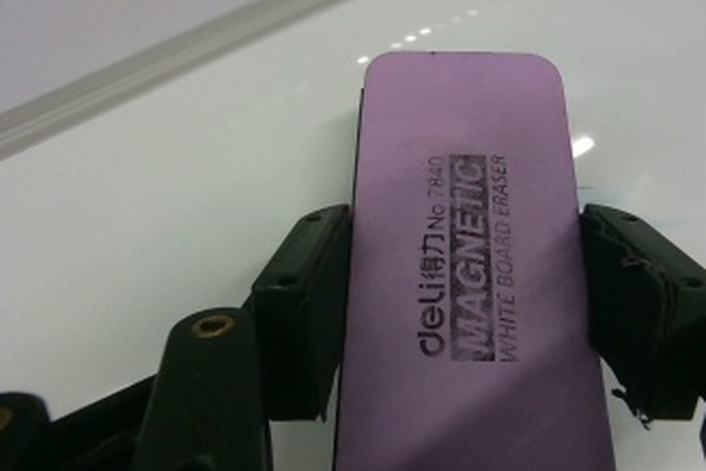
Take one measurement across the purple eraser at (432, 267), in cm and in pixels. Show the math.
Real size ~ 4.4 cm
Edge pixels: (351, 267), (582, 267)
Size in pixels = 582 - 351 = 231 px
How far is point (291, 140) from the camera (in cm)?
14.9
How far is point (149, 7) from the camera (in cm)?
18.5
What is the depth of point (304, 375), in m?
0.072
